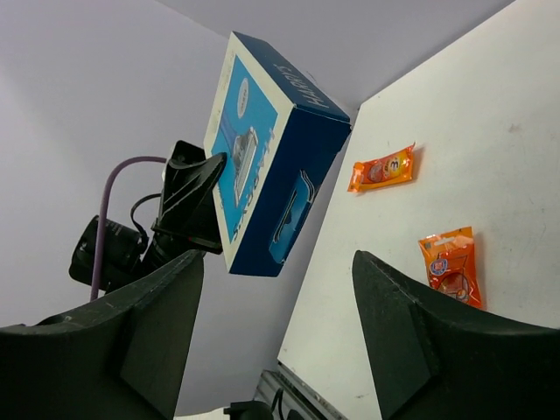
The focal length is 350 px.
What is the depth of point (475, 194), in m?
0.458
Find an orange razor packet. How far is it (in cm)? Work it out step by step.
Location: (448, 251)
Edges: (427, 275), (474, 267)
Size in the image = sqrt((474 - 427)^2 + (275 - 267)^2) = 48 px
True size ≈ 5.8 cm
Distance = focal length * true size / size in the image = 350 * 5.8 / 48 = 42.3 cm
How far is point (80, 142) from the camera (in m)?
0.735
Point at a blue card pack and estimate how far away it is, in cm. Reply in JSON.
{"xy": [281, 131], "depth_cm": 16.8}
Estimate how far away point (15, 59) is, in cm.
70.3
